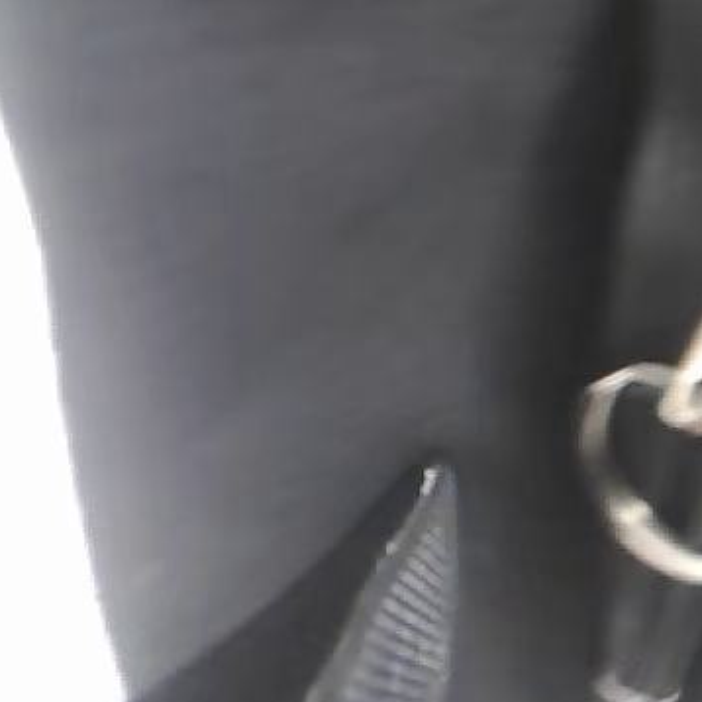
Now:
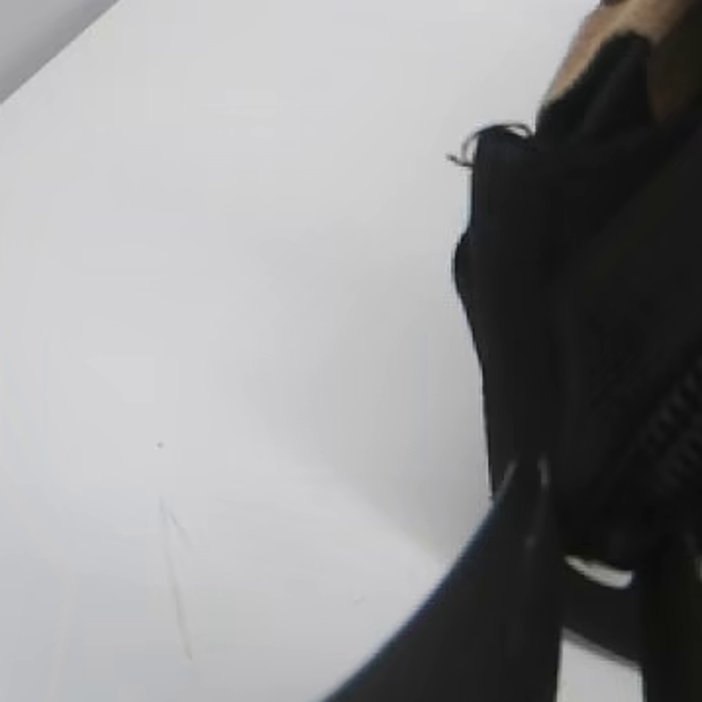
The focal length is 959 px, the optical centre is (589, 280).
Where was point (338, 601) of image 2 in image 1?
out of view
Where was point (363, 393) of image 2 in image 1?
out of view
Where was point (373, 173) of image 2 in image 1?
out of view
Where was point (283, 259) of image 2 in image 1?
out of view
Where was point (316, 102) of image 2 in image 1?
out of view
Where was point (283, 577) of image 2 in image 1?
out of view
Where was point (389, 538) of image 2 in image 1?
out of view
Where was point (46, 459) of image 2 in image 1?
out of view
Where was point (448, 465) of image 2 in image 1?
out of view
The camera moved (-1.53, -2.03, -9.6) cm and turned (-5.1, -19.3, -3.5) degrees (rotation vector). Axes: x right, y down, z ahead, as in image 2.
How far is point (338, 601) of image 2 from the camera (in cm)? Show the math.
Same point in image 1: out of view, so can't triangulate
Estimated depth ≈ 28.4 cm
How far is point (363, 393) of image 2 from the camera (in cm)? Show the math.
Same point in image 1: out of view, so can't triangulate
Estimated depth ≈ 31.9 cm
